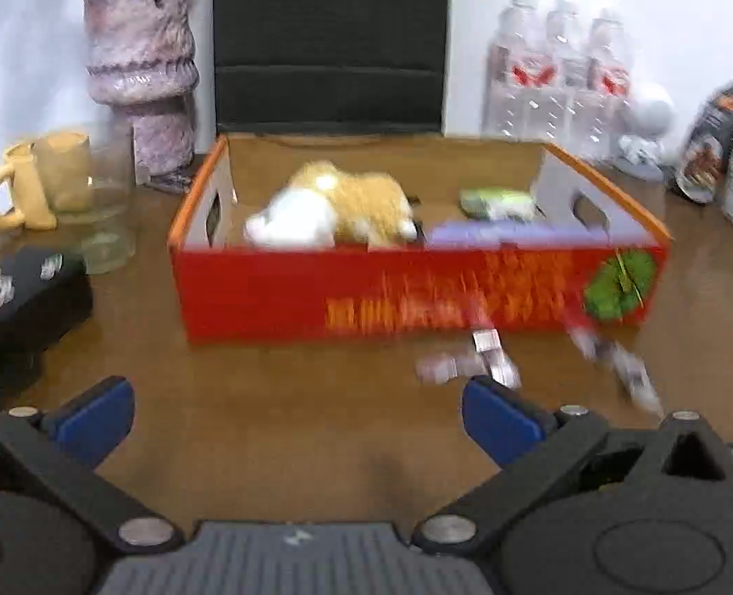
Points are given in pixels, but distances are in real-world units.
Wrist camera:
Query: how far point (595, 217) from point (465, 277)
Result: approximately 19.1 cm
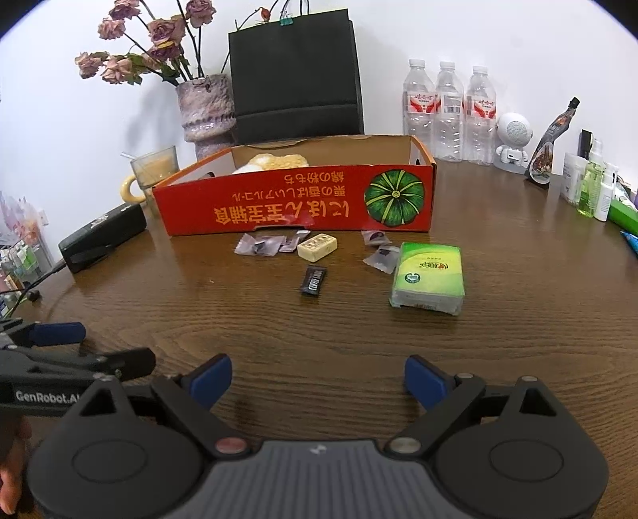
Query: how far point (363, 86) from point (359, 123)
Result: approximately 13.9 cm
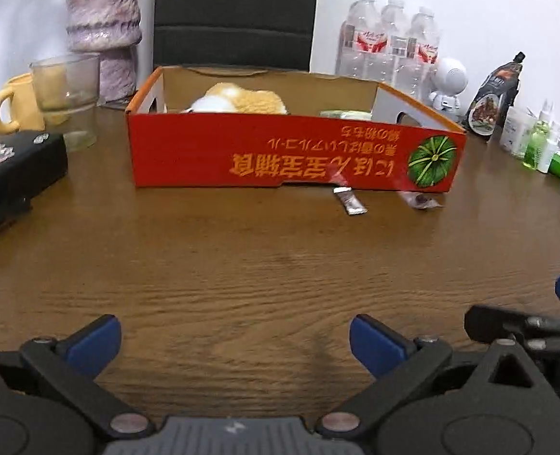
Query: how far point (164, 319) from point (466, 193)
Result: approximately 35.8 cm
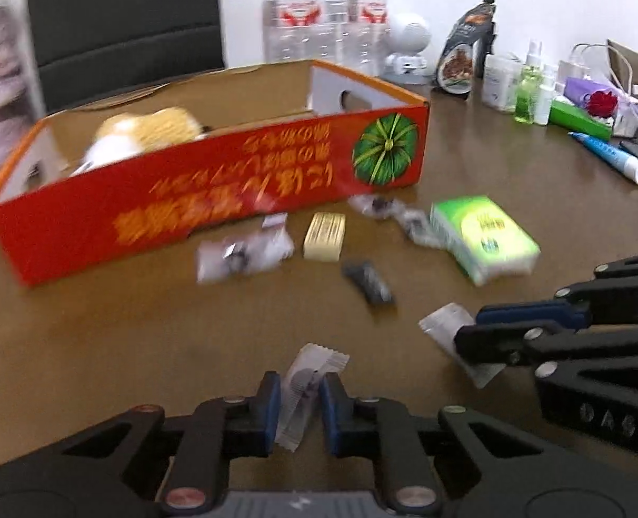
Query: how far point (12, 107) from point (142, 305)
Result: approximately 43.9 cm
